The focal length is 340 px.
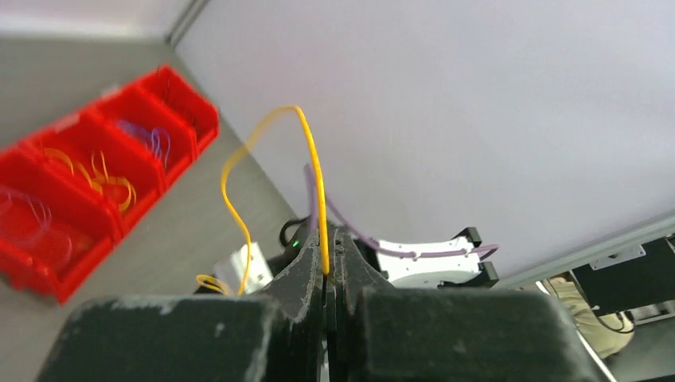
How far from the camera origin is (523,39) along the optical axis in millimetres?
666

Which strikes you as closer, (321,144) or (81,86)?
(81,86)

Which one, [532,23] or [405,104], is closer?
[532,23]

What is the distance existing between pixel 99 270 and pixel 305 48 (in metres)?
0.628

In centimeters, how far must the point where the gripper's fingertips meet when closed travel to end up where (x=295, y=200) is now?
80.4

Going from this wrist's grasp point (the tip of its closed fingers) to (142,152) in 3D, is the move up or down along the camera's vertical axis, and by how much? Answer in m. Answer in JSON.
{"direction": "up", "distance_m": 0.086}

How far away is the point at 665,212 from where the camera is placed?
663 mm

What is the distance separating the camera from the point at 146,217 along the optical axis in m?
0.617

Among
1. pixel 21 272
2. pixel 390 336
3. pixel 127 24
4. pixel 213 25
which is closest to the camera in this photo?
pixel 390 336

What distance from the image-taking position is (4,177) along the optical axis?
0.459 metres

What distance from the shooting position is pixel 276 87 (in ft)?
2.912

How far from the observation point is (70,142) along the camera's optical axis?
56.9 centimetres

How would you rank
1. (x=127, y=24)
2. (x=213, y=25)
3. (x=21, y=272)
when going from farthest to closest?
(x=213, y=25), (x=127, y=24), (x=21, y=272)

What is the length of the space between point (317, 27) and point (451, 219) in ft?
1.826

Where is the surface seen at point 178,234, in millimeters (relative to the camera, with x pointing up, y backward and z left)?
(-80, -650, 301)

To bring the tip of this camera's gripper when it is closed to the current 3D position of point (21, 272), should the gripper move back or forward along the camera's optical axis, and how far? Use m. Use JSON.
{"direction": "forward", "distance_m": 0.264}

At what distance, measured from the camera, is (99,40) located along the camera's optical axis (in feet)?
2.421

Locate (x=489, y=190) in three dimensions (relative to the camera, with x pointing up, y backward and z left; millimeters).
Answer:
(3, -777, -344)

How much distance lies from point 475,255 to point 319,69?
1.838 ft

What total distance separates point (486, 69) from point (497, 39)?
59 millimetres

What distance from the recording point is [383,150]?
2.755 feet

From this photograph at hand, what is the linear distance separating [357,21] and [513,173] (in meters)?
0.481

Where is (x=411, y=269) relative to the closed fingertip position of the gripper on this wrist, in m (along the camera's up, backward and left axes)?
(-0.089, -0.329, -0.106)

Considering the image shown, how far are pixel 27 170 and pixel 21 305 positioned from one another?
177 millimetres

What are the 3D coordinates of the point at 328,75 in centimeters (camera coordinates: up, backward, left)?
(28.2, -83.0, 2.2)

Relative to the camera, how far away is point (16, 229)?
465 millimetres
